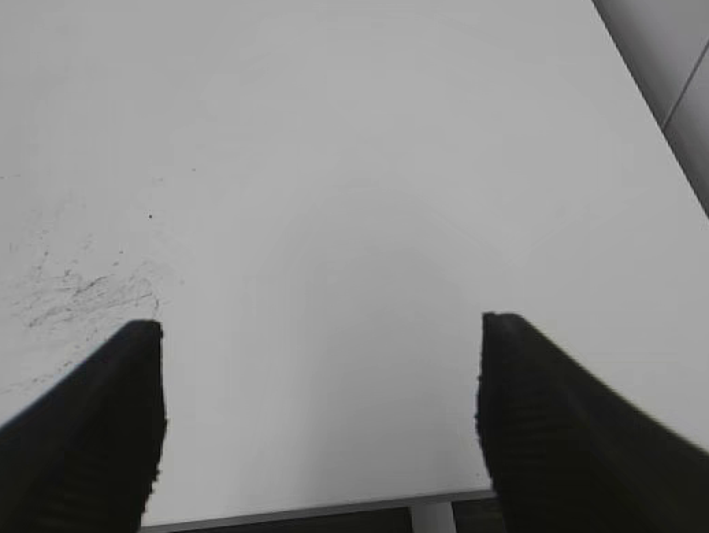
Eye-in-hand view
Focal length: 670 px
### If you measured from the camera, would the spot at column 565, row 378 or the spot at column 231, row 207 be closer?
spot at column 565, row 378

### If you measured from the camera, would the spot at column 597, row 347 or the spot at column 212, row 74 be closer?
spot at column 597, row 347

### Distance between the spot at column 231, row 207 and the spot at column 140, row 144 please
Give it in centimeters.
8.8

